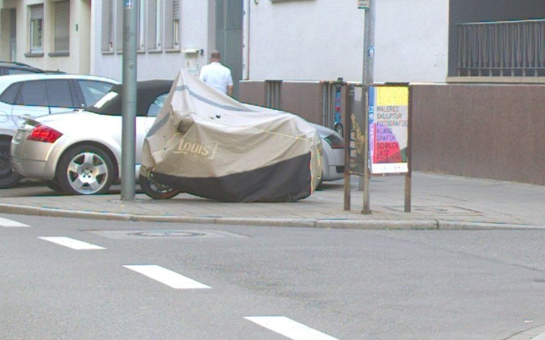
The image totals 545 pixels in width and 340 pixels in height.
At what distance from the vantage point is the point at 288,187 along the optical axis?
22750 mm

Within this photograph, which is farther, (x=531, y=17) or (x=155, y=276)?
(x=531, y=17)

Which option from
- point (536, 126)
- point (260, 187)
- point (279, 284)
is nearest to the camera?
point (279, 284)

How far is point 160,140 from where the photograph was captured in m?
24.9

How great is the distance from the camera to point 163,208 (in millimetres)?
21828

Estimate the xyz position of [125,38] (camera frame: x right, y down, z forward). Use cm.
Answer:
(-322, -288, 4740)

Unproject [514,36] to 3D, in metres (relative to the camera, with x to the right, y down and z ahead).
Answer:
(3.03, -1.66, 27.03)

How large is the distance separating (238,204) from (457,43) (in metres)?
6.71

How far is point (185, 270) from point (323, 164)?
7.48 metres

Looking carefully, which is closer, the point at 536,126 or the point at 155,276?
the point at 155,276

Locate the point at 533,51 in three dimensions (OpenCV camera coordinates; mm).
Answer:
(3213, -1453, 26488)

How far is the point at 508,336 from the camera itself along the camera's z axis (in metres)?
12.1

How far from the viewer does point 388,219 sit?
20.6 metres

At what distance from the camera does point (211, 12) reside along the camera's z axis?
40.5 m

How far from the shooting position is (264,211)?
21.5 metres

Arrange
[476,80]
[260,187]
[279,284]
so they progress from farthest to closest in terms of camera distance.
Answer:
[476,80]
[260,187]
[279,284]

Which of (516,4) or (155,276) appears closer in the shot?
(155,276)

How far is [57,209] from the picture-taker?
22160 mm

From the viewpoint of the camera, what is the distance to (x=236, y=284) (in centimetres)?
1451

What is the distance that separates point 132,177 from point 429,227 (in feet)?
18.1

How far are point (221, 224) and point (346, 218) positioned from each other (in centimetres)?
119

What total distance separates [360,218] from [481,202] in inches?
106

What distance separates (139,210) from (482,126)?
7207mm
